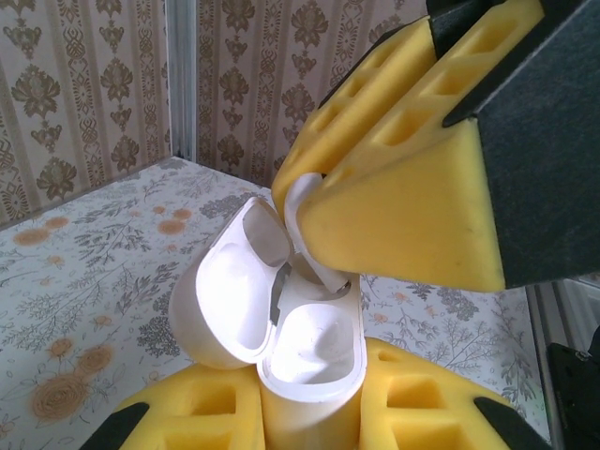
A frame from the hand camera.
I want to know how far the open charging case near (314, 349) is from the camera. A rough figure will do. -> 76 mm
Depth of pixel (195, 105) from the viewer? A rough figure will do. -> 781 mm
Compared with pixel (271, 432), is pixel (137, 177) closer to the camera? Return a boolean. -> false
